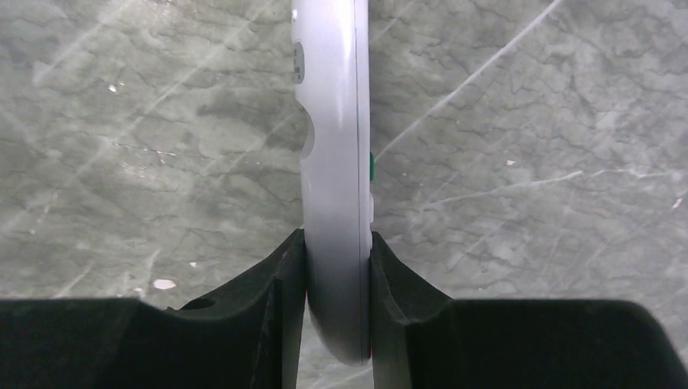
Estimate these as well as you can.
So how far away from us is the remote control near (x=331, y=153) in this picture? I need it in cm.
10.3 centimeters.
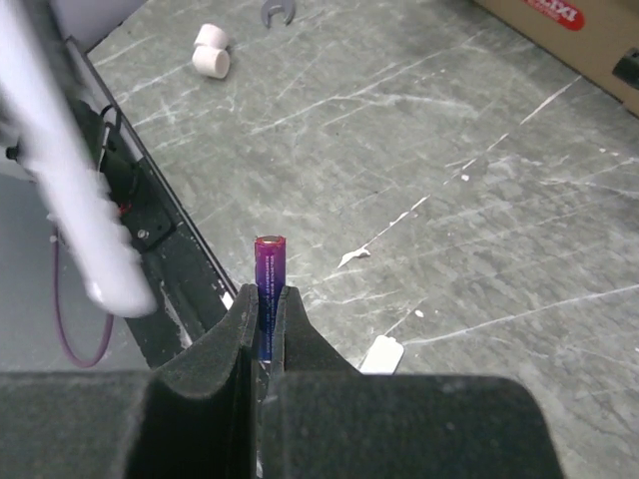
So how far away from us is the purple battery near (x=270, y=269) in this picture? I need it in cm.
13.7 centimeters.
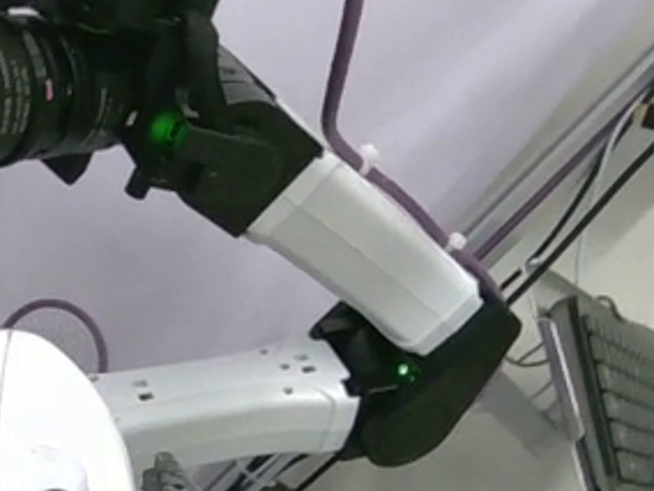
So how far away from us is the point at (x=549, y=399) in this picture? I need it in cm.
87.4 centimeters.
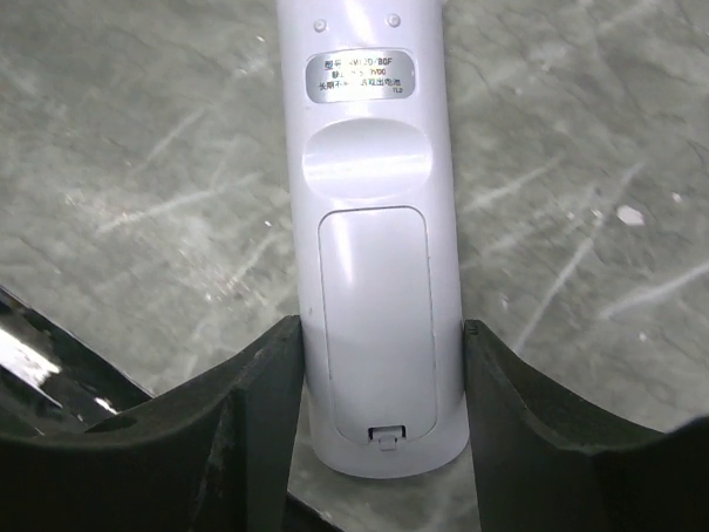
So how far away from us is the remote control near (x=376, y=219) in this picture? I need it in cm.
13.2 centimeters.
